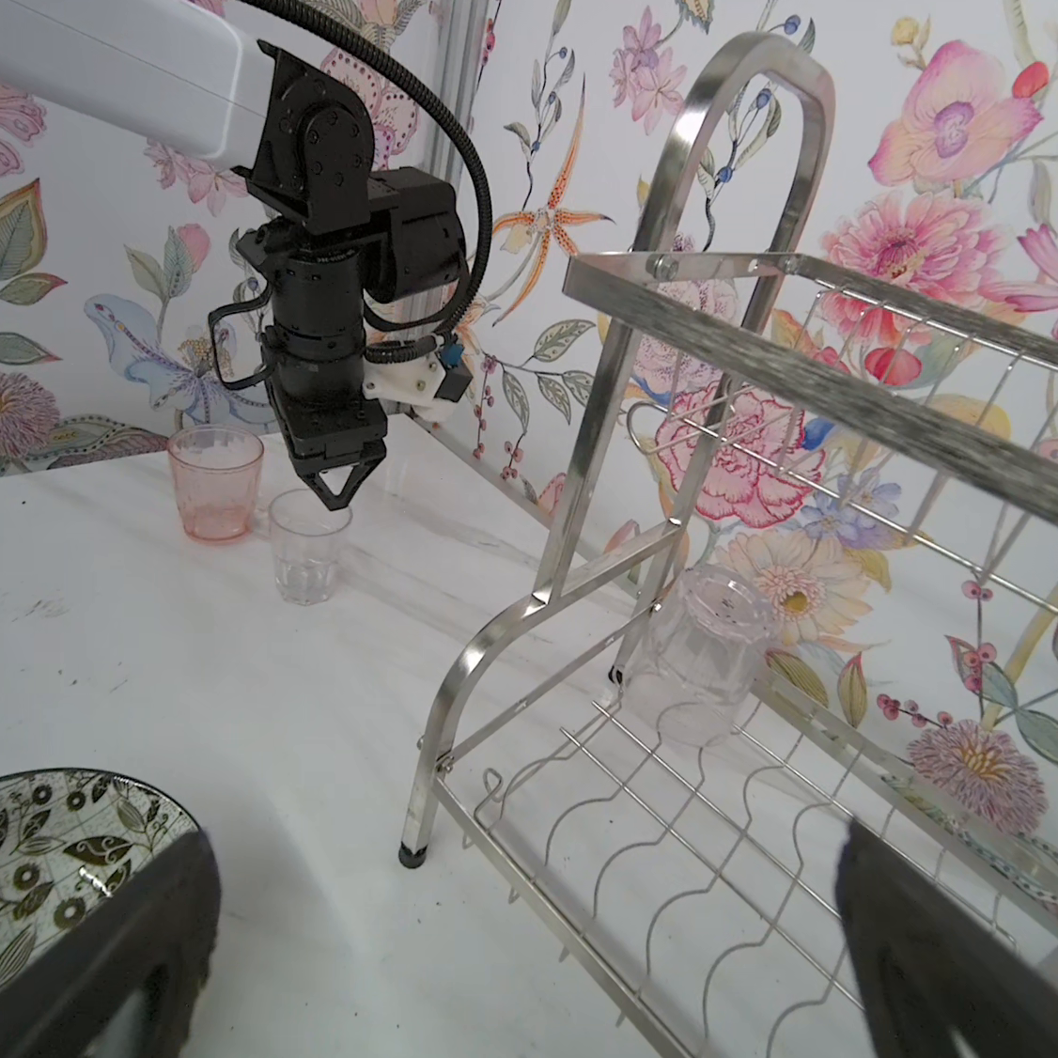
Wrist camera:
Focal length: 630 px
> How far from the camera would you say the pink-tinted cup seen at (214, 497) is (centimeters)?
roughly 52.1 cm
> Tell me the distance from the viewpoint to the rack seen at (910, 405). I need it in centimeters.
roughly 15.6 cm
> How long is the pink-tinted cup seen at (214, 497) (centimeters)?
roughly 9.8 cm
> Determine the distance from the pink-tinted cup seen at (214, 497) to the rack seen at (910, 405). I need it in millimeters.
roughly 505 mm
